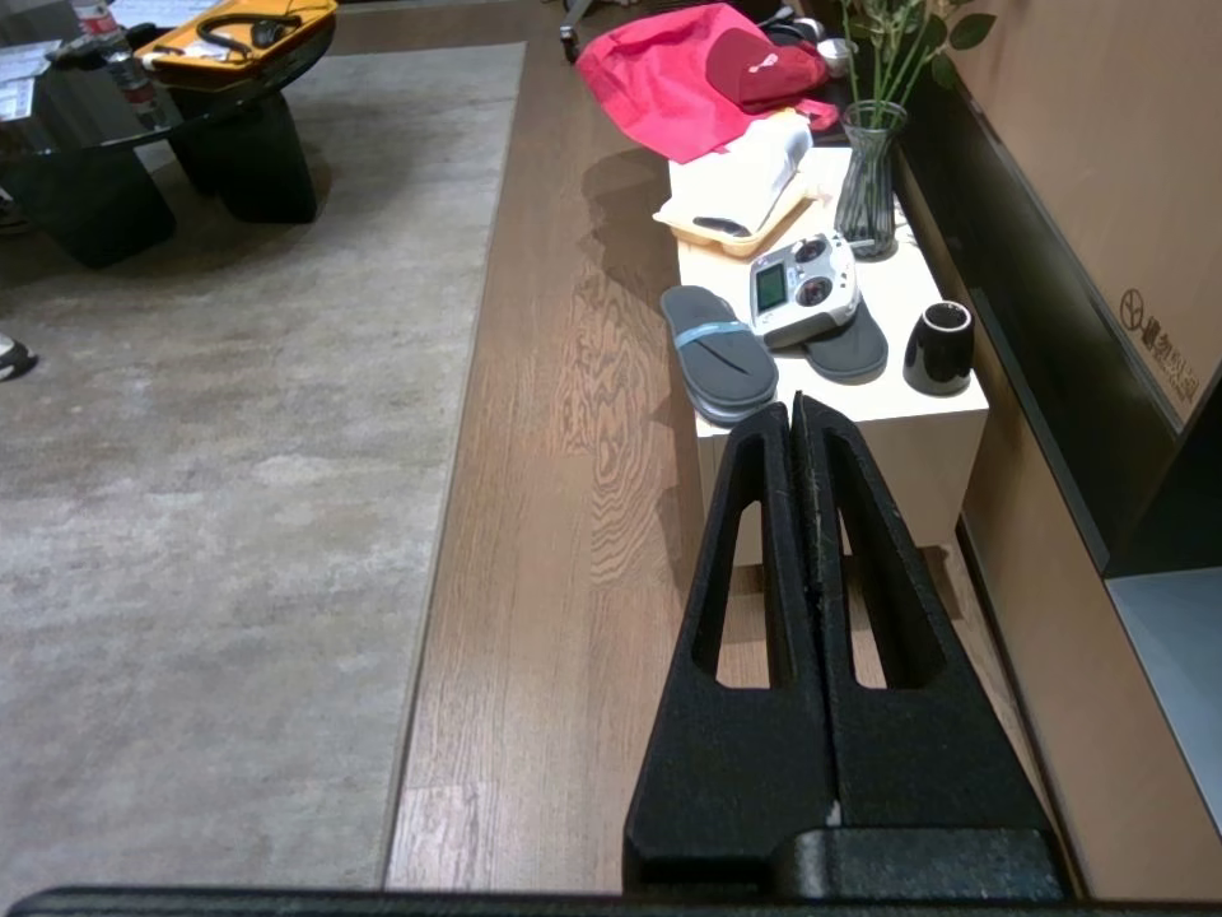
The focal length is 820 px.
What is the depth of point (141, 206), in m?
2.052
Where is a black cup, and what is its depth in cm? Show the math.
Pixel: (941, 339)
Edges: (938, 302), (938, 395)
Size in the image = 395 - 302 = 93 px
True size ≈ 12.2 cm
Depth = focal length × true size / size in the image = 820 × 12.2 / 93 = 107.6 cm
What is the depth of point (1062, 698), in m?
1.073
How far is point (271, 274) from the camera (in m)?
2.017
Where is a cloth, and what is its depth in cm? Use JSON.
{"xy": [640, 65], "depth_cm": 162.3}
